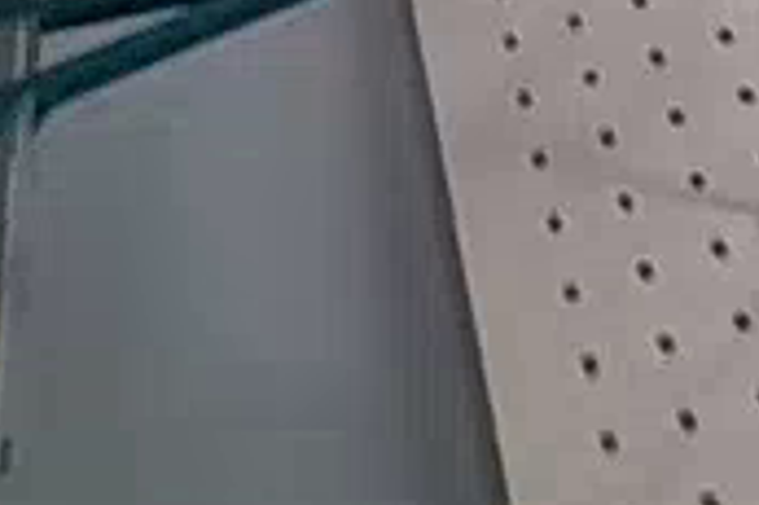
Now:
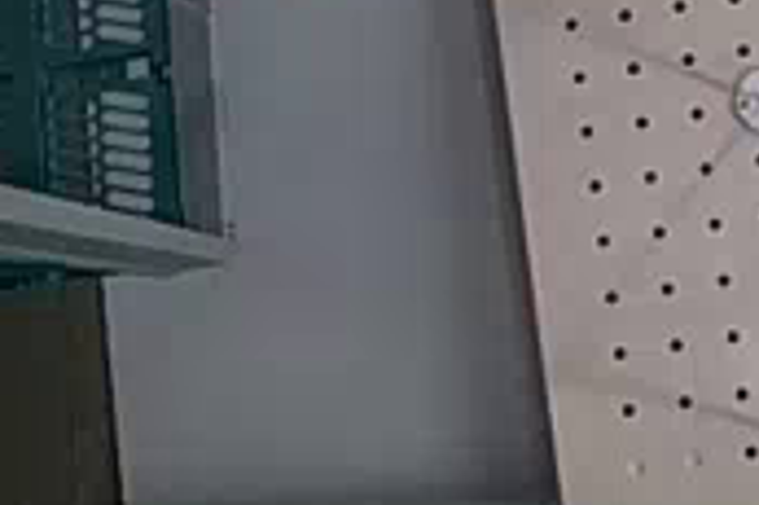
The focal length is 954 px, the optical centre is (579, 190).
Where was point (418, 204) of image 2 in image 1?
[365, 429]
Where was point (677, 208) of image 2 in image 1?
[710, 383]
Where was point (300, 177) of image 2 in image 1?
[213, 411]
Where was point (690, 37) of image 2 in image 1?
[696, 153]
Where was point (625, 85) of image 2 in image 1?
[617, 225]
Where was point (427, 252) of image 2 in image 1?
[379, 496]
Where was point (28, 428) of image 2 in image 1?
out of view
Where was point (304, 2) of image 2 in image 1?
[223, 192]
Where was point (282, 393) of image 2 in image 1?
out of view
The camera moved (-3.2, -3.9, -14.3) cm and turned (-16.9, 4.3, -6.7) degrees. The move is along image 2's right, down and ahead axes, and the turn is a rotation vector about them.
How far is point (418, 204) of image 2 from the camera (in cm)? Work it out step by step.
Match in image 1: (365, 429)
Lens distortion: small
With the camera's turn undone = (365, 429) rotated by (16.9, -4.3, 6.7) degrees = (284, 115)
Disparity in x = 284 − 418 = -134 px
Pixels from centre = 284 − 579 = -295 px
Depth = (focal length × move right − pixels from centre × move ahead) / disparity = (954 × (-3.2) − (-295) × (-14.3)) / (-134) = (-3052.8 − 4218.5) / (-134) = -7271.3 / (-134) = 54.3 cm
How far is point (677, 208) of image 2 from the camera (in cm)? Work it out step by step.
Match in image 1: (710, 383)
Lens distortion: small
With the camera's turn undone = (710, 383) rotated by (16.9, -4.3, 6.7) degrees = (629, 108)
Disparity in y = 108 − 208 = -100 px
Pixels from centre = 108 − 190 = -82 px
Depth = (focal length × move down − pixels from centre × move ahead) / disparity = (954 × (-3.9) − (-82) × (-14.3)) / (-100) = (-3720.6 − 1172.6) / (-100) = -4893.2 / (-100) = 48.9 cm
